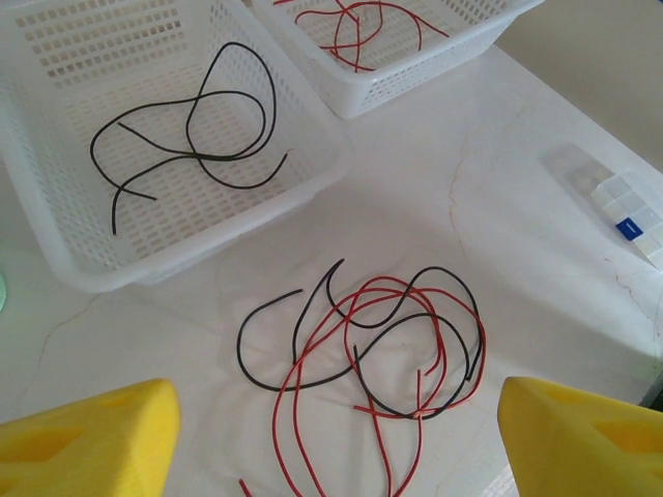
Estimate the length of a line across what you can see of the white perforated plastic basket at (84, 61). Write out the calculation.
Real size: about 26.6 cm
Edges: (10, 175), (284, 55)
Apparent size = sqrt((284 - 10)^2 + (175 - 55)^2) = 299 px
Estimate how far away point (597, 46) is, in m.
0.58
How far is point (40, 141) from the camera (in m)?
0.39
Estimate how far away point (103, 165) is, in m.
0.45
